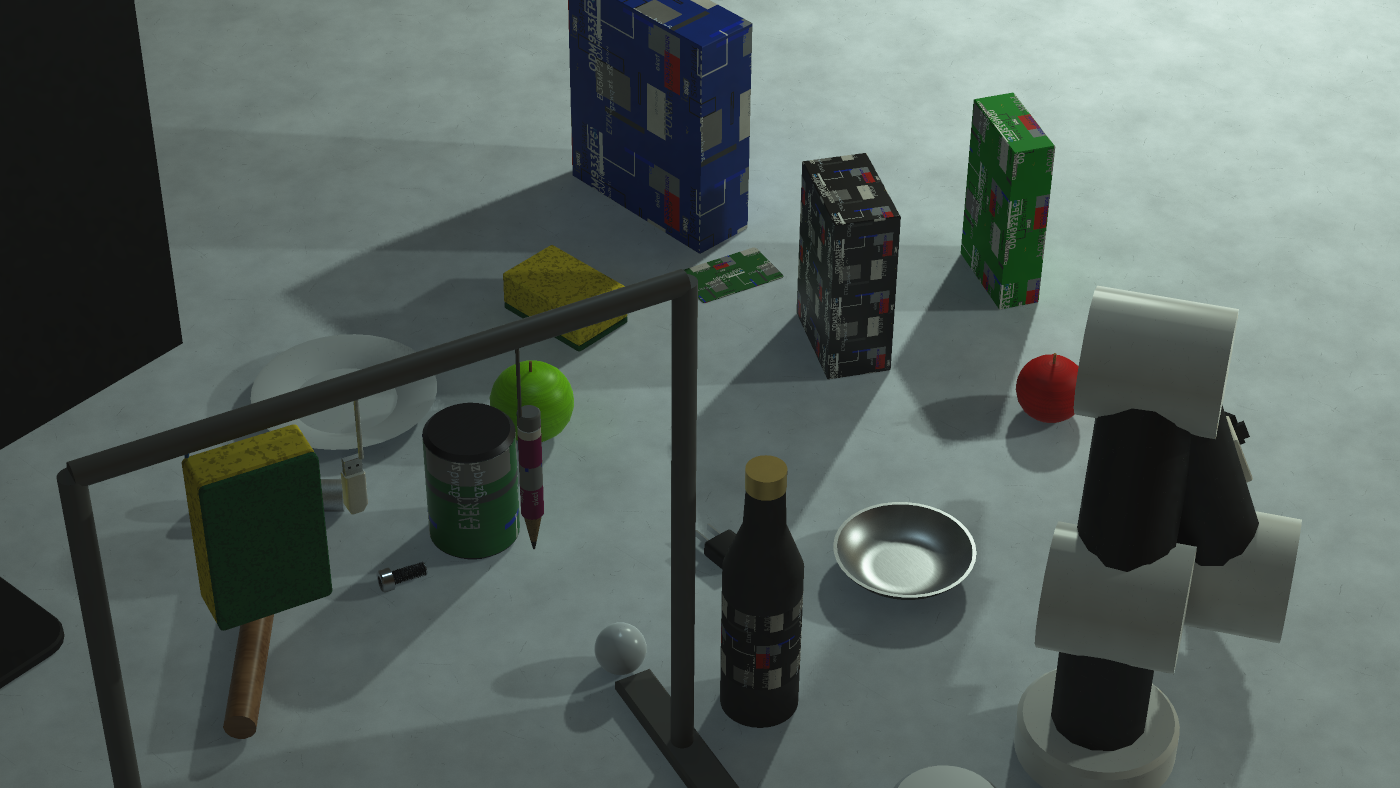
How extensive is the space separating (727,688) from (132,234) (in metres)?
0.575

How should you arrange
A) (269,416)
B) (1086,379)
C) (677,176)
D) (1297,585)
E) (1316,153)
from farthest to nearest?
(1316,153) > (677,176) > (1297,585) > (1086,379) > (269,416)

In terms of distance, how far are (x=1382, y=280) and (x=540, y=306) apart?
0.780m

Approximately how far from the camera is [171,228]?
252.2cm

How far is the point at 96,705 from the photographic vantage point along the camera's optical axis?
6.658ft

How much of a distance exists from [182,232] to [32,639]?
56.3cm

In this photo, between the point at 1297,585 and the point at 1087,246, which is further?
the point at 1087,246

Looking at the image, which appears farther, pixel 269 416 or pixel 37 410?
pixel 37 410

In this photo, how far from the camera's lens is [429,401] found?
2.297 m

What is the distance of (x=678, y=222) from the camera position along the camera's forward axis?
249.8cm

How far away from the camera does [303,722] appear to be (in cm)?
201.7

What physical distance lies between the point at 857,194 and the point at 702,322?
215 mm

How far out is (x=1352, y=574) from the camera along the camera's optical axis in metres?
2.157

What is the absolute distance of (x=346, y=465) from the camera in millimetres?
1671

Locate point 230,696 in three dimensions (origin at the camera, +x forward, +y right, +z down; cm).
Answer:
(200.8, -35.3, 22.8)

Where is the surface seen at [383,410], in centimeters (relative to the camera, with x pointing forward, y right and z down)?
(230.4, -27.3, 1.4)

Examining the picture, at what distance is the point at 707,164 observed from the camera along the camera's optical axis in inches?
96.03
